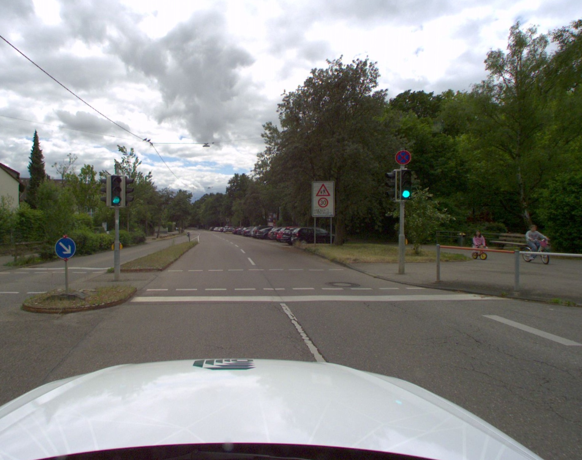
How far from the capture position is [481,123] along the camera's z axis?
98.2 ft

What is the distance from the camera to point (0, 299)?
690 centimetres

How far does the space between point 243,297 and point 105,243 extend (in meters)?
18.1

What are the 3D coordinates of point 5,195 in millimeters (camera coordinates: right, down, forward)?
(-34451, -4039, 38469)

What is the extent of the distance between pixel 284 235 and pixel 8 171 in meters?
38.2

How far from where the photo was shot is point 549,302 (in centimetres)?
835

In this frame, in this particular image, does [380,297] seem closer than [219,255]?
Yes

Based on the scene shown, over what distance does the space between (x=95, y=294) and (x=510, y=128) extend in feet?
87.9

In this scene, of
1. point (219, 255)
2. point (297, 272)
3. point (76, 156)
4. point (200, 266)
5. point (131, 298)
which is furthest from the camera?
point (76, 156)

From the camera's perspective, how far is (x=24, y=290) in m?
7.95

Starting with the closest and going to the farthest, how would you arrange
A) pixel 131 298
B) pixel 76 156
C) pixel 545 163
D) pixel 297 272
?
pixel 131 298 → pixel 297 272 → pixel 545 163 → pixel 76 156

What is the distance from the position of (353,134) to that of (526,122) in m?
14.9

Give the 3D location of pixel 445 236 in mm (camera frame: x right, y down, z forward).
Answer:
(10358, 392, 28459)

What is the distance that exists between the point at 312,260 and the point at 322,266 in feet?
7.60

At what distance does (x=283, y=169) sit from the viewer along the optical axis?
68.2 ft

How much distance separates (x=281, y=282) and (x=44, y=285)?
6495 millimetres

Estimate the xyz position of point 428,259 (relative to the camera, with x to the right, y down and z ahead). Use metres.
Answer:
(4.97, 1.08, 15.32)

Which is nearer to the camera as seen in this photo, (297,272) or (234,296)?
(234,296)

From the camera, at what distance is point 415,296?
853cm

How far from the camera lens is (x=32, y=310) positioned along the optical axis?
5.89m

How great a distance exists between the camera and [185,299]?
724 cm

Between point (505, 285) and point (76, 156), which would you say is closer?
point (505, 285)

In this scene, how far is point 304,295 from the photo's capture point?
26.5 ft
